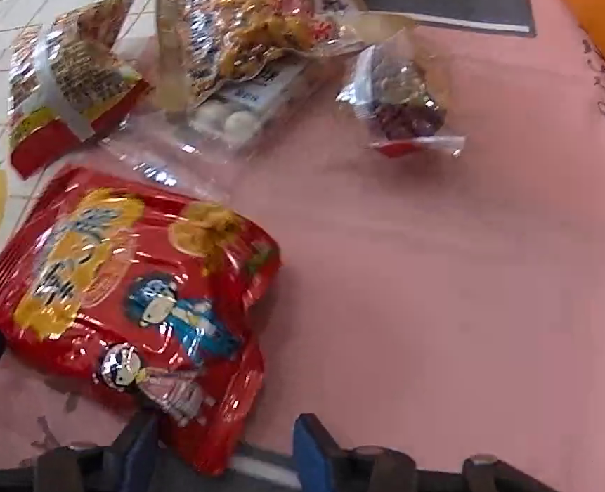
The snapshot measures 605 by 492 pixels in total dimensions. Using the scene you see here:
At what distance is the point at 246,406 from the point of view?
154 millimetres

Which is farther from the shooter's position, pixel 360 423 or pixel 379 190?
pixel 379 190

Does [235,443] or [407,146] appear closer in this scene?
[235,443]

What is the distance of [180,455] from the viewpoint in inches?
5.93

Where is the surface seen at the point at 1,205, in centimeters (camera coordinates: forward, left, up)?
(23.2, 14.8, 2.3)

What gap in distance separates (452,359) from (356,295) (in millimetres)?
41

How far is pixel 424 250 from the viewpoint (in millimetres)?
191

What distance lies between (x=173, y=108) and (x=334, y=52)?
0.236 ft

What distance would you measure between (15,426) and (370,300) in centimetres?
14.2

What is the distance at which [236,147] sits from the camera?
22.0 cm

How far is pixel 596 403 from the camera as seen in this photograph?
6.10 inches

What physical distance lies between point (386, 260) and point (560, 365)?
0.07 metres

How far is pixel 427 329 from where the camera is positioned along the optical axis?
0.18 meters

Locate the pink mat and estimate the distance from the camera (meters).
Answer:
(481, 250), 0.188 meters

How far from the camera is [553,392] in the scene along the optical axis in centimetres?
15.9

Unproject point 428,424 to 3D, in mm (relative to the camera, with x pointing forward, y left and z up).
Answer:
(160, -42, -56)

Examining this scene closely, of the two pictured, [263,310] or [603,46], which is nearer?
[263,310]

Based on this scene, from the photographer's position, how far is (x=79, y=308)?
0.17 m
